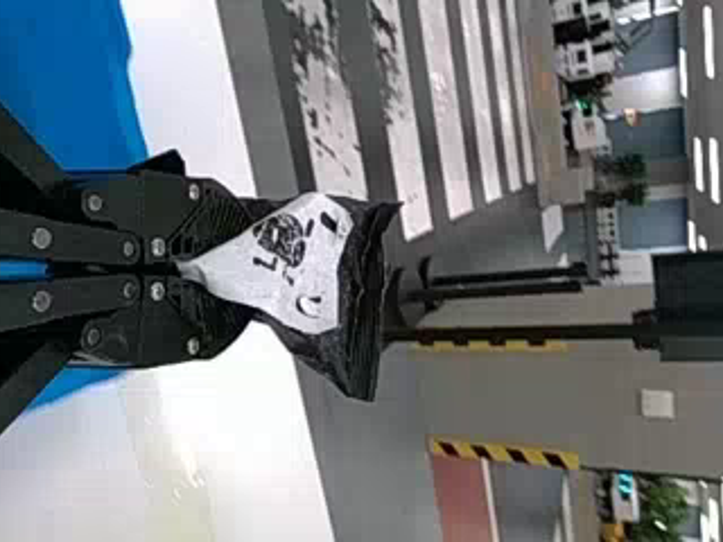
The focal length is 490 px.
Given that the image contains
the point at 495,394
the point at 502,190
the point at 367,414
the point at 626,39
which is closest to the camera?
the point at 367,414

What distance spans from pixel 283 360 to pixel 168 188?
40.0 cm

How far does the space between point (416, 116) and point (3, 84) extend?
8.919ft

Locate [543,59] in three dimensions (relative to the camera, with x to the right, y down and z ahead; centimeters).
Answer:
(252.1, -293.4, 653.3)

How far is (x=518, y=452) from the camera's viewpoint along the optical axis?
245.3cm

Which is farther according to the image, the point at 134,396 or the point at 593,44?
the point at 593,44

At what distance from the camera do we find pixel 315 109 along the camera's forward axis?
1.995 m

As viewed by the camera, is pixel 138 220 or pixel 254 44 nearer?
pixel 138 220

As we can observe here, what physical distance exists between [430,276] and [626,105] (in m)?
9.995

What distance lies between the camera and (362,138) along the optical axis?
7.615 ft

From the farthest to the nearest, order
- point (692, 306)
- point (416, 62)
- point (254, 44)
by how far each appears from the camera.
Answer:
point (416, 62) → point (254, 44) → point (692, 306)

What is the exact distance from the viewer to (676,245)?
35.576ft

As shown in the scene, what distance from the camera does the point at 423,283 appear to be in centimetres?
285.2

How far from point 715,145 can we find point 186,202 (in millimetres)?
9585

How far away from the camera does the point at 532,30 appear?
631.9 centimetres

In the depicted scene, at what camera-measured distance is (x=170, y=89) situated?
465 mm

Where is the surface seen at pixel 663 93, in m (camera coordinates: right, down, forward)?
(6.566, -3.875, 10.004)

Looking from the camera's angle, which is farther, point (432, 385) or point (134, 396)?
point (432, 385)

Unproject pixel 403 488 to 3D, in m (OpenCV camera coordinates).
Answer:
(0.214, 1.104, 2.457)

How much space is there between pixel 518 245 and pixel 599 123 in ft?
16.597

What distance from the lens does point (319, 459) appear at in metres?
1.885

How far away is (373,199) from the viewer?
7.791 feet

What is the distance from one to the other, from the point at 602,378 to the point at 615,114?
10509mm
